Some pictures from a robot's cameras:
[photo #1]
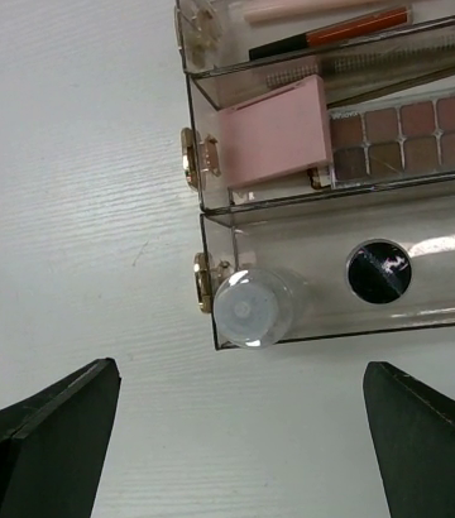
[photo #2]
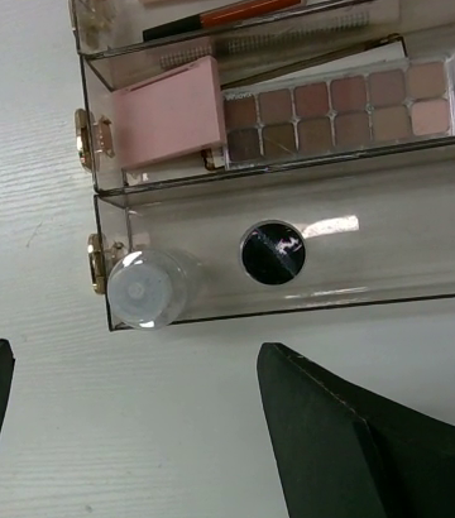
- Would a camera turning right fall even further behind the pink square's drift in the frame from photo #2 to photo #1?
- No
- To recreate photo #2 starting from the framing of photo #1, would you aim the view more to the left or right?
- Right
